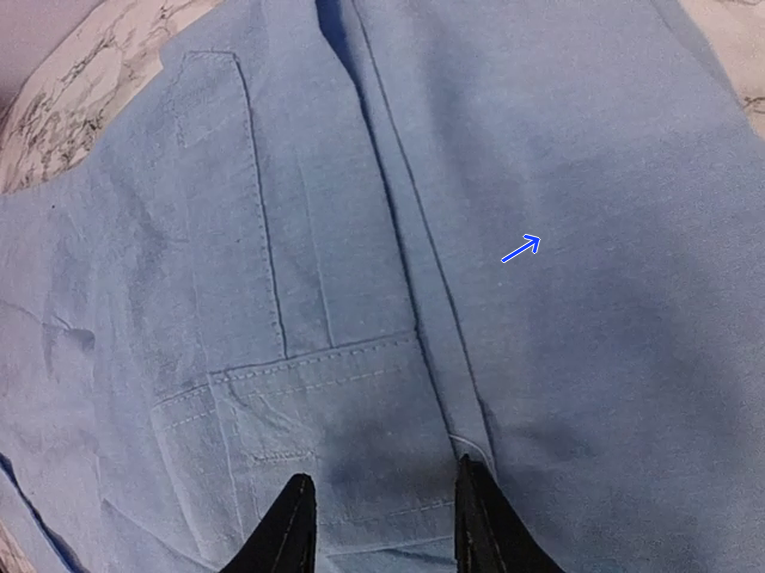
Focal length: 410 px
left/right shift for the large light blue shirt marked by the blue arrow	right by 3.9 cm
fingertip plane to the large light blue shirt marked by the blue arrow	2.8 cm
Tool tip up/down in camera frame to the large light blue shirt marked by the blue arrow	up
